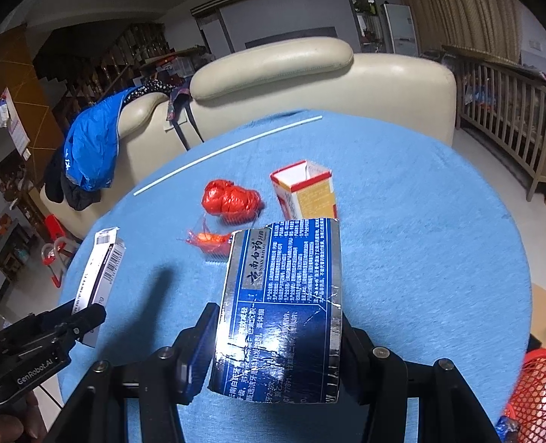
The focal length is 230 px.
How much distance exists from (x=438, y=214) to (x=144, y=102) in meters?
0.993

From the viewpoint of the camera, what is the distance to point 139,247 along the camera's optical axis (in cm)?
36.5

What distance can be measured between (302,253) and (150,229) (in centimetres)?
38.1

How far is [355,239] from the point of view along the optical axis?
0.258 meters

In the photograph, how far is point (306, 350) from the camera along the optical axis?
0.262 feet

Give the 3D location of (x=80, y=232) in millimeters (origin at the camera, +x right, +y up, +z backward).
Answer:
(-1502, -42, -1372)

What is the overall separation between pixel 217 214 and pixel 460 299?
30.7 cm

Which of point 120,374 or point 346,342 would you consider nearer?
point 120,374

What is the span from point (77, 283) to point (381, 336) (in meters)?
0.523

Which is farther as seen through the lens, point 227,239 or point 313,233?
point 227,239

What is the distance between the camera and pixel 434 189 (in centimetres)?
28.8

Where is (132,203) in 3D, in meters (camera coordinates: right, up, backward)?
(-0.363, 0.055, -0.526)

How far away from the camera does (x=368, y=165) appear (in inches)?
14.70

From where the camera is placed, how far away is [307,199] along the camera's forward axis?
231mm

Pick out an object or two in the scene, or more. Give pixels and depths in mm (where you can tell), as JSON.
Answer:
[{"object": "clear tray", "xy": [209, 240]}, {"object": "red mesh basket", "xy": [543, 403]}, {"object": "long white straw", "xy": [228, 148], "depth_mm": 591}, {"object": "red wrapper ball", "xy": [230, 200], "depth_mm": 302}]

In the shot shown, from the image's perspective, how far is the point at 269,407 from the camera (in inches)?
5.71

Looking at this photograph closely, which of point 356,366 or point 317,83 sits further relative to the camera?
point 317,83

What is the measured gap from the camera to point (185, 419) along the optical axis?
143 millimetres
